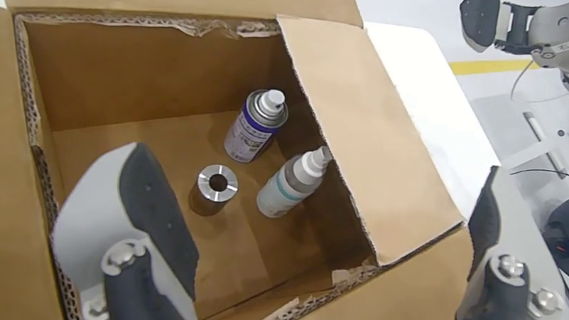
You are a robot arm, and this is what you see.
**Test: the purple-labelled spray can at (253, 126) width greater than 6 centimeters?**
No

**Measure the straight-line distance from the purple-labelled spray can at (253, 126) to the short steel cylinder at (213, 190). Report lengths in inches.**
2.9

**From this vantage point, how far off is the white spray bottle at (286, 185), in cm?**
32.9

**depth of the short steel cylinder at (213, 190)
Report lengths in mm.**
323

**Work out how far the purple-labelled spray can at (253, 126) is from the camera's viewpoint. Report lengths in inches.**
13.2

